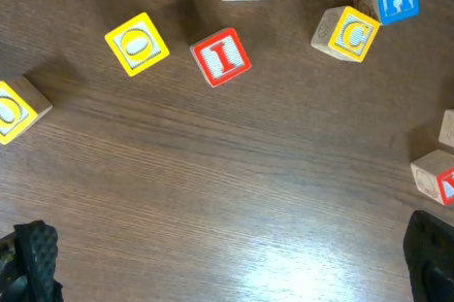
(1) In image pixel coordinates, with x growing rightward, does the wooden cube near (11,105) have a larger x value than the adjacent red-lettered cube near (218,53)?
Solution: No
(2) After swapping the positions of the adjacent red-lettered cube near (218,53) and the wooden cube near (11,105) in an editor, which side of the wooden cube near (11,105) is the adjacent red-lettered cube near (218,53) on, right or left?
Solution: Left
